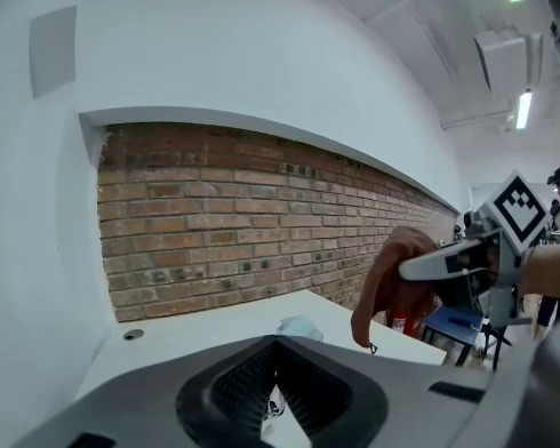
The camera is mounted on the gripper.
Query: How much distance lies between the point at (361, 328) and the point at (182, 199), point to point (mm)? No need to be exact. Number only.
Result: 628
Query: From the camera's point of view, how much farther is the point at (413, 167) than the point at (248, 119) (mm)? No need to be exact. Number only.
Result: 633
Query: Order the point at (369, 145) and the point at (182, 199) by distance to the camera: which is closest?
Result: point at (182, 199)
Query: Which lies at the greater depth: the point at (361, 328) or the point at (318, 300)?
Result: point at (318, 300)
